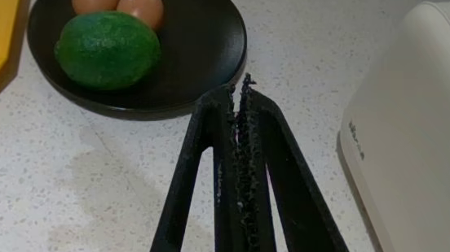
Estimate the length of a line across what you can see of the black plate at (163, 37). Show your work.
True size ≈ 20.0 cm
Opposite edges: (28, 34), (246, 39)
Size in pixels = √((246 − 28)² + (39 − 34)²) = 218 px
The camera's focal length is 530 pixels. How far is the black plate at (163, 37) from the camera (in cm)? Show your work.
Depth = focal length × true size / size in pixels = 530 × 20.0 / 218 = 48.6 cm
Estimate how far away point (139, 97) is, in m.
0.444
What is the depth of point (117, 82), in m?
0.423
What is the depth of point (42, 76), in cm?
46.2
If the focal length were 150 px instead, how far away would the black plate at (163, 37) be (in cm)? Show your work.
Depth = focal length × true size / size in pixels = 150 × 20.0 / 218 = 13.8 cm
